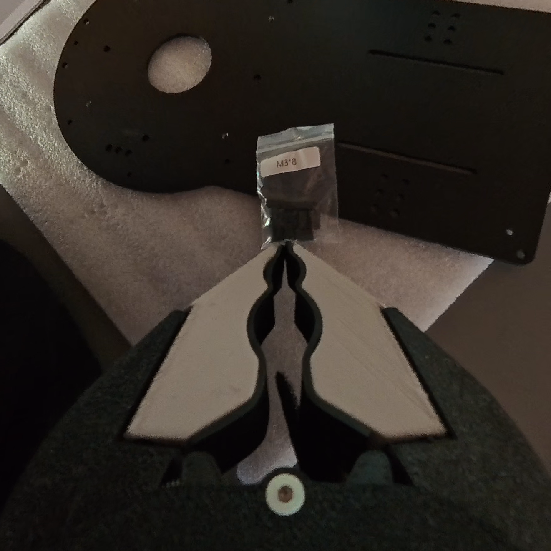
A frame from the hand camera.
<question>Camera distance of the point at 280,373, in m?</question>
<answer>Approx. 0.156 m.</answer>
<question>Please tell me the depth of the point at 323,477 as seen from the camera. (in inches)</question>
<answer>Approx. 5.7 in.</answer>
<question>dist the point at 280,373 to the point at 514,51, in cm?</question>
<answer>Approx. 19.6 cm.</answer>
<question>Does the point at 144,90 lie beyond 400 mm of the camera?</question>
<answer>No.</answer>
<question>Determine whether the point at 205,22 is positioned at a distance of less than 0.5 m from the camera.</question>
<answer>Yes.</answer>
